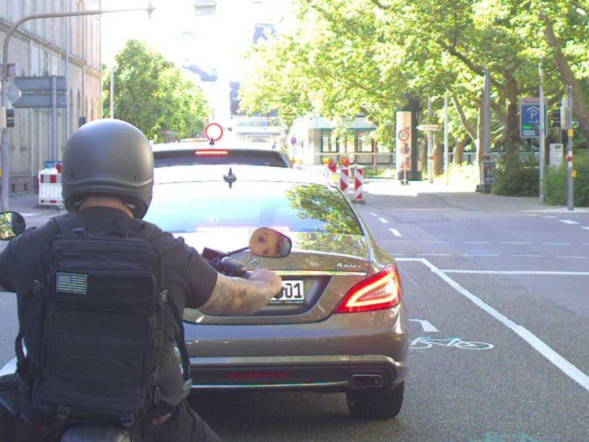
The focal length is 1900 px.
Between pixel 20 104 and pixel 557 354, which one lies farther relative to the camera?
pixel 20 104

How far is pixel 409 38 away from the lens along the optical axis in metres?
75.2

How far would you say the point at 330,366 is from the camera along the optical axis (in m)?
9.64

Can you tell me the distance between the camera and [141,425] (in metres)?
4.89

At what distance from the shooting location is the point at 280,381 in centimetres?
963

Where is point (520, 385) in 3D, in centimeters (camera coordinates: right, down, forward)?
(149, 107, 1254)

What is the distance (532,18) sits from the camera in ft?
182

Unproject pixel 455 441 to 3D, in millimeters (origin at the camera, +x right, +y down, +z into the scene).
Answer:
(856, 1164, 10181)

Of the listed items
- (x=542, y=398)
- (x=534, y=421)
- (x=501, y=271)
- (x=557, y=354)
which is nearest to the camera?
(x=534, y=421)

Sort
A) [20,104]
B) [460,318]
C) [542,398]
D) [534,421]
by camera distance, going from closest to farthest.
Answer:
[534,421], [542,398], [460,318], [20,104]

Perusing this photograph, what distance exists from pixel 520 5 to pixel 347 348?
5051 cm

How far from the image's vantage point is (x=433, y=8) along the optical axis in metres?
69.7

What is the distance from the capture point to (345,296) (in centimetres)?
980

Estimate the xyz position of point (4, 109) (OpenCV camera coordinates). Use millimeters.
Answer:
(-9247, -3520, 60657)

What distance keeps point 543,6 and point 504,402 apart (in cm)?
4665

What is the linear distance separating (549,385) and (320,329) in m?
3.44

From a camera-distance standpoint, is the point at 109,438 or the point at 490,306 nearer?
the point at 109,438

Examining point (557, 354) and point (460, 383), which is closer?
point (460, 383)

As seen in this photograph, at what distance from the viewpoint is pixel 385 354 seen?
383 inches

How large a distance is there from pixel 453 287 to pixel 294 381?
12125mm

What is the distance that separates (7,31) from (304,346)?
171 ft

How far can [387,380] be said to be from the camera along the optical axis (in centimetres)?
993

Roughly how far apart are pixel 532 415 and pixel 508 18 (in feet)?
160
